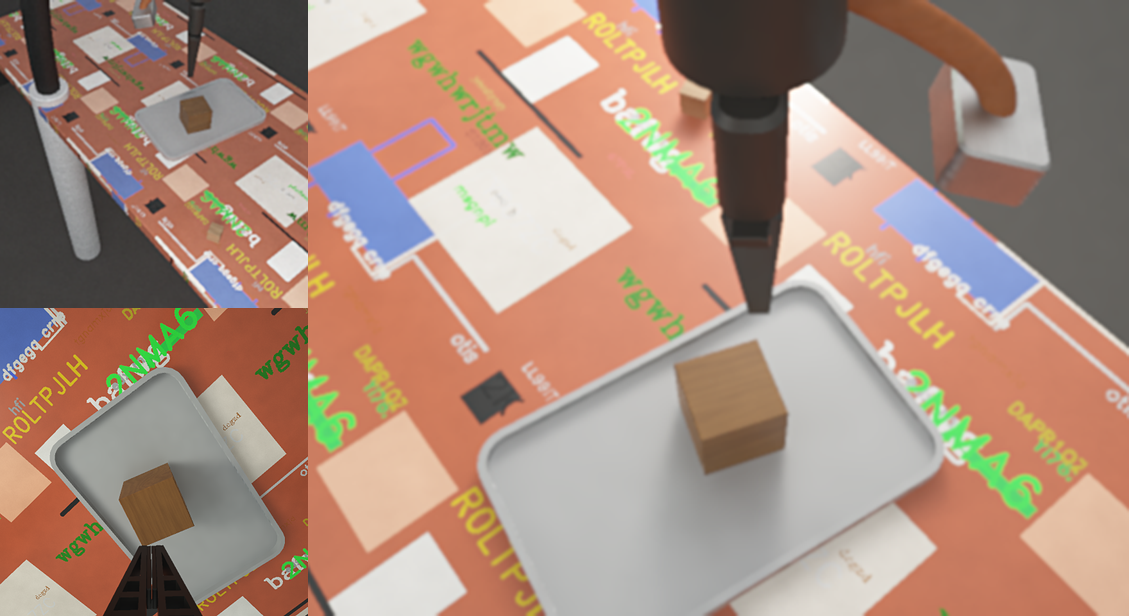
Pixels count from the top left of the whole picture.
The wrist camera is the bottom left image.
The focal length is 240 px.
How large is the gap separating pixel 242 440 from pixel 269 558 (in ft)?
0.481

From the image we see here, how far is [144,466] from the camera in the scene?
0.260 metres

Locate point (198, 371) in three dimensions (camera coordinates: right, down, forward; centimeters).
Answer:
(4.5, -9.2, 24.1)

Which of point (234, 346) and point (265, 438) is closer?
point (234, 346)

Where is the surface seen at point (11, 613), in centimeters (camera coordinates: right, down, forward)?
(-17.8, 19.1, 30.2)

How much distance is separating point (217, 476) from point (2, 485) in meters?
0.236

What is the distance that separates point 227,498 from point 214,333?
0.567 feet

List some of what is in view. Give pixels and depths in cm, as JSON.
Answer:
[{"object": "tray", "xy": [198, 467], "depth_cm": 26.2}, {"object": "cube", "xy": [155, 505], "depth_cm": 21.4}]

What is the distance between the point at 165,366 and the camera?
0.239 metres

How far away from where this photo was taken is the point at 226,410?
252 mm

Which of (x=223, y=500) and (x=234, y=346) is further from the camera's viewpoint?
(x=223, y=500)

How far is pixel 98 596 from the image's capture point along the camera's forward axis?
30.0 centimetres

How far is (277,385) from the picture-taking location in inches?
9.74

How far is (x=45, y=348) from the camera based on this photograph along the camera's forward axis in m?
0.232

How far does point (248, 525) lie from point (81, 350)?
0.859ft

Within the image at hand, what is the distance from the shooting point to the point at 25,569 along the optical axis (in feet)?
0.945

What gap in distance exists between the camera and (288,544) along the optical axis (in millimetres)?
293
